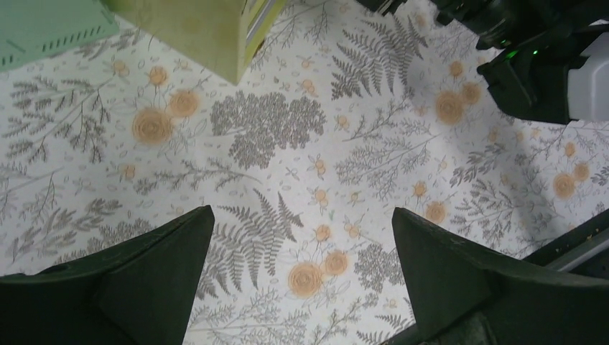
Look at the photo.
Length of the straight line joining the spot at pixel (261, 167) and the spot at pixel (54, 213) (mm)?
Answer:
Around 209 mm.
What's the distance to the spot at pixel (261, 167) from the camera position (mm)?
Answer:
About 350 mm.
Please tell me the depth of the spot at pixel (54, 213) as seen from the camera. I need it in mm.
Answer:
Around 301 mm.
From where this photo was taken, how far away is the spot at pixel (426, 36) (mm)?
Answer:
That's 407 mm.
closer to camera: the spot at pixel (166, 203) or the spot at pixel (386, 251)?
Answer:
It's the spot at pixel (166, 203).
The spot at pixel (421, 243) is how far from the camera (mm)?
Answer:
That's 112 mm.
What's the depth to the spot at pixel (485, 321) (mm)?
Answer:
73 mm, roughly.
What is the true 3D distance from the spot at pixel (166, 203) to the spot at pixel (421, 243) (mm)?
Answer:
roughly 285 mm
